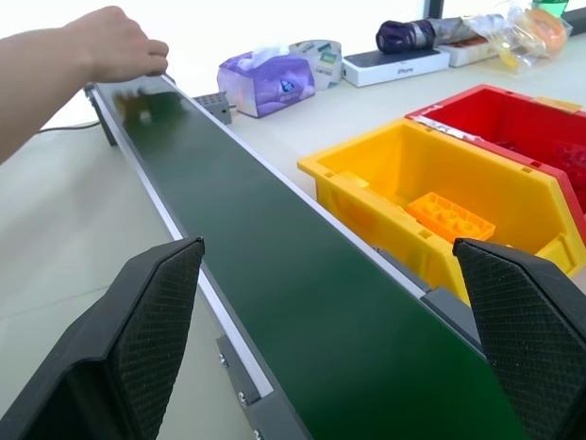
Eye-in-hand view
(1) What's the z-distance of the red open-topped plastic bin near (522, 133) from the camera? (in cm) Answer in a sentence. If something is missing from the image, reply 'NOT_FOUND'.
Solution: That's 35.7 cm.
(2) Point (359, 280) — depth? (in cm) Answer in a sentence.
Solution: It's roughly 18.4 cm from the lens.
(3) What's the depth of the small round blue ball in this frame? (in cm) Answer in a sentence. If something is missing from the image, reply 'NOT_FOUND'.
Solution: NOT_FOUND
(4) Give a pixel on a purple soft tissue pack, and its distance along the optical axis in cm. If something is missing from the image, reply 'NOT_FOUND'.
Solution: (269, 83), 52.7 cm
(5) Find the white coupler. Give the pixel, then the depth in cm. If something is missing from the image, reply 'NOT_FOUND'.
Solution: NOT_FOUND
